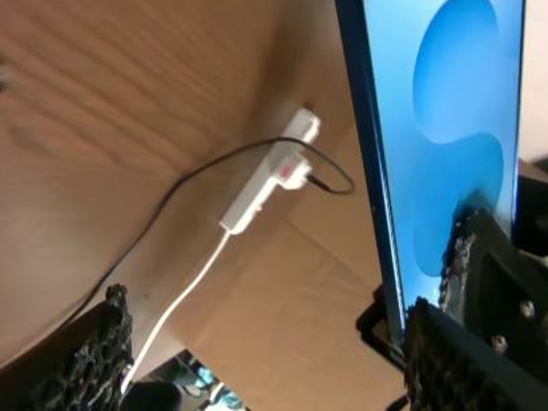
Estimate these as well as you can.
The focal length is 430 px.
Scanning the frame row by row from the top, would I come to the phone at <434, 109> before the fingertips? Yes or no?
Yes.
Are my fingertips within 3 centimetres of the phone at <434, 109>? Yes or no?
No.
